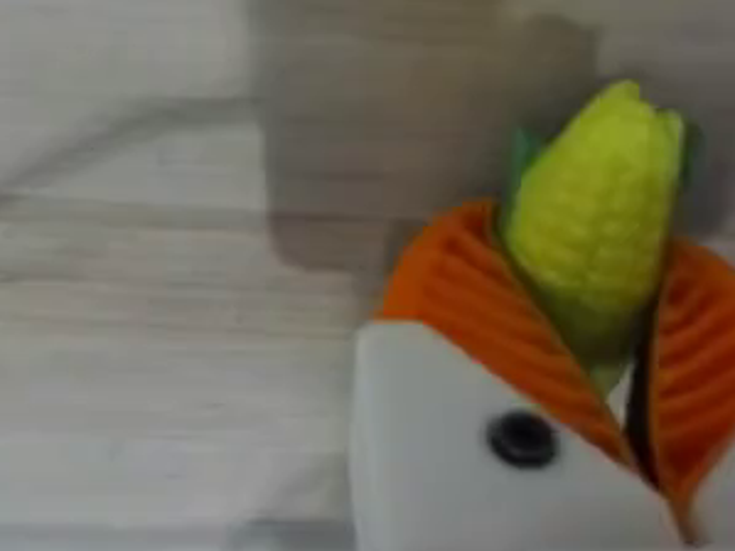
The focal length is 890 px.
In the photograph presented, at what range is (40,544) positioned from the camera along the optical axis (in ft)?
0.873

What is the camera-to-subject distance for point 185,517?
265 mm

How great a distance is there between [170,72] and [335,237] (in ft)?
0.177

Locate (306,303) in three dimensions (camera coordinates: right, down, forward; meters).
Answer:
(-0.015, 0.007, 0.217)

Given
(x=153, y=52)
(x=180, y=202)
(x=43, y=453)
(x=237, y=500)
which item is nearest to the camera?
(x=153, y=52)

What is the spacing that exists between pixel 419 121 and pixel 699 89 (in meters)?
0.059

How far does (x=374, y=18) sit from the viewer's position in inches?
6.71

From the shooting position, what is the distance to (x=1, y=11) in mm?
163

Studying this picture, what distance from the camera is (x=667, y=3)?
0.175m

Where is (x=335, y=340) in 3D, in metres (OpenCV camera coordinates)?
(-0.008, 0.016, 0.225)

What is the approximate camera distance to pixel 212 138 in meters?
0.185

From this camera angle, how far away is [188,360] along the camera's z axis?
0.225 metres

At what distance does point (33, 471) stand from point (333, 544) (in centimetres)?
9.4

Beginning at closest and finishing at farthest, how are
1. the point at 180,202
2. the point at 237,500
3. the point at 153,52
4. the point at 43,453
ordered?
the point at 153,52 < the point at 180,202 < the point at 43,453 < the point at 237,500

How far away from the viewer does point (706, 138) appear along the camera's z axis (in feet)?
0.645

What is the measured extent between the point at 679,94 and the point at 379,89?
0.063 metres

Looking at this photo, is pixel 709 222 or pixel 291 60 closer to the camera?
pixel 291 60

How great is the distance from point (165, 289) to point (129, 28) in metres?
0.066

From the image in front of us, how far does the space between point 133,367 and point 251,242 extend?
1.94 inches

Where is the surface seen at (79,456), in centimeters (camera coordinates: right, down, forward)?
(-7.8, 4.9, 24.3)

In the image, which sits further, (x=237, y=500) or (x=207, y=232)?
(x=237, y=500)

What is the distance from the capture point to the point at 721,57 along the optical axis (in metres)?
0.184
